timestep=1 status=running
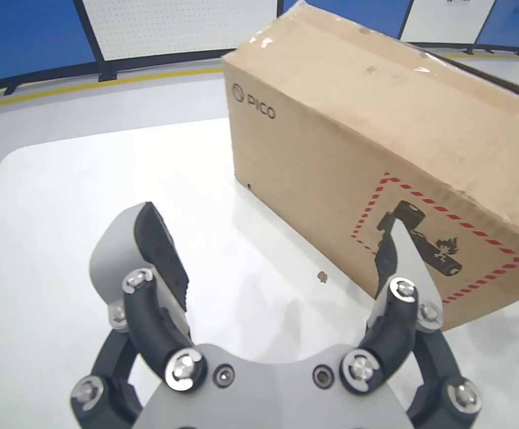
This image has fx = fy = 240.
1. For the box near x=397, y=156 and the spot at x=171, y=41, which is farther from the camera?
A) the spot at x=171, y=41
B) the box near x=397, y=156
A
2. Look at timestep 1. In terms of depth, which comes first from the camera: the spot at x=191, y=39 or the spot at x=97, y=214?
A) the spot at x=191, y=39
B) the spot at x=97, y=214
B
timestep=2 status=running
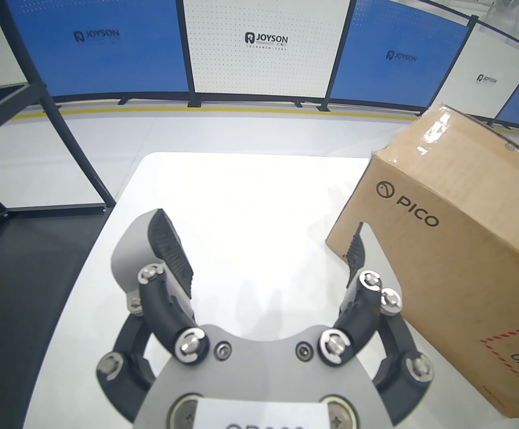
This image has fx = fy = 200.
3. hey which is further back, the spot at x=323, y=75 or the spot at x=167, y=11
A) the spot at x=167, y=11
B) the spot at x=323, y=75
B
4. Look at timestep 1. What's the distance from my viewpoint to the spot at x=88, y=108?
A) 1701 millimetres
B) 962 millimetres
A
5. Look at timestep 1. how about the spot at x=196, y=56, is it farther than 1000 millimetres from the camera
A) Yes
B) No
A
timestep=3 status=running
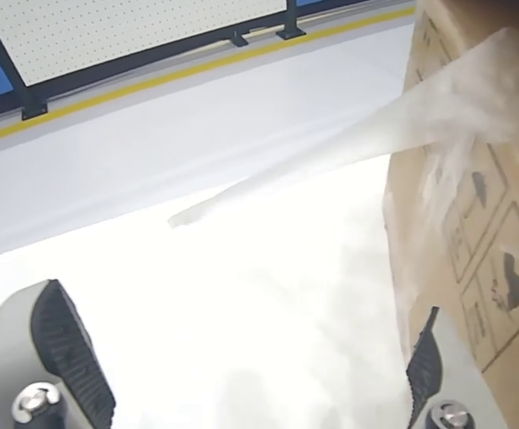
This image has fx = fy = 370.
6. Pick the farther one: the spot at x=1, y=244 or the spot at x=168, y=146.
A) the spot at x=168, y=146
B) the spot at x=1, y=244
A
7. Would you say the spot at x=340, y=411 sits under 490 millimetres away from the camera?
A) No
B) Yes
B
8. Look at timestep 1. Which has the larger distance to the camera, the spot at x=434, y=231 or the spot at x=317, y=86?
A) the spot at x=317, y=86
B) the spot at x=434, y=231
A
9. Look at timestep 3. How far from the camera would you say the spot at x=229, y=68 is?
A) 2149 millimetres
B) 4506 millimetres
A
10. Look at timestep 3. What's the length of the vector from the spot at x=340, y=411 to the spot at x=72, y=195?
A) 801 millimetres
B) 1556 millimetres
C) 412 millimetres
B
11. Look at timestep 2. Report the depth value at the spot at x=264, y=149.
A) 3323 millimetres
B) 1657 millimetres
B
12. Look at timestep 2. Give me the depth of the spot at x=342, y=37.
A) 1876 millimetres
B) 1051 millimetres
A
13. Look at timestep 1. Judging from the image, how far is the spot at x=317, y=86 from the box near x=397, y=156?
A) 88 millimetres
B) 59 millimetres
A
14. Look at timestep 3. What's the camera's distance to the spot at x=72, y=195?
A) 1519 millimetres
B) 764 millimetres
A
